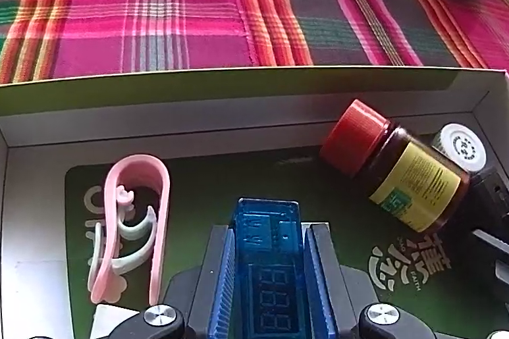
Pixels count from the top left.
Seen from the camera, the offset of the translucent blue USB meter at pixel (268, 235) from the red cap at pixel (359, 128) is 3.4 centimetres to the left, 3.4 centimetres down and 1.9 centimetres back.
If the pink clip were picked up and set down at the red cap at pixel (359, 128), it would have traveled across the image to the right.
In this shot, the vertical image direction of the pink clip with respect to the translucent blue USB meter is up.
